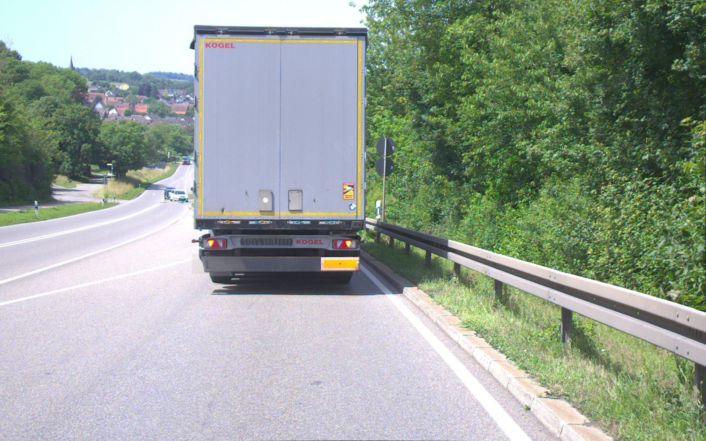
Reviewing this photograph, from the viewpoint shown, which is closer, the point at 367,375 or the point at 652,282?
the point at 367,375

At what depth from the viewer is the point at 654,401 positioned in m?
7.78

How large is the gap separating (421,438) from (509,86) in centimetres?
1975

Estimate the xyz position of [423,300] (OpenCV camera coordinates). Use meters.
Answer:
(1.01, 1.18, 17.60)

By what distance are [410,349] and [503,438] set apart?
473 cm

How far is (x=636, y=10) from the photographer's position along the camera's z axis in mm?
15363

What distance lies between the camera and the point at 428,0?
32.8m

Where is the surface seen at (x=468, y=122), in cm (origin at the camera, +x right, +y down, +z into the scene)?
(333, -263, 3566)

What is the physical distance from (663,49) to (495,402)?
781 centimetres

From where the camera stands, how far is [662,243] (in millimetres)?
15287

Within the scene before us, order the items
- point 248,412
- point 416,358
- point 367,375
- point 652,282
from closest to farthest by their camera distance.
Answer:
point 248,412, point 367,375, point 416,358, point 652,282

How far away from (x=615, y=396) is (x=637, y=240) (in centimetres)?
911

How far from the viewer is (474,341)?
12.4 metres

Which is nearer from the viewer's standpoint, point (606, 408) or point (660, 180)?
point (606, 408)

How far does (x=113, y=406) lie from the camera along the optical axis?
9.01m

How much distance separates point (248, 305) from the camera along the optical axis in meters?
17.0

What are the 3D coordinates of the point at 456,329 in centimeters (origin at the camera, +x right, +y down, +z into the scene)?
(115, 122, 1368)

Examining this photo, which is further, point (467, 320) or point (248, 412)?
point (467, 320)

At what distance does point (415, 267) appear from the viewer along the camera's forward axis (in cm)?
2319

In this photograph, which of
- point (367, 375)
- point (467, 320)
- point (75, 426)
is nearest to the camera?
point (75, 426)

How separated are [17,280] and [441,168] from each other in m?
25.2

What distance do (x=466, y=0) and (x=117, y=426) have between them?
27.3 meters

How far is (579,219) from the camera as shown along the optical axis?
19.8m
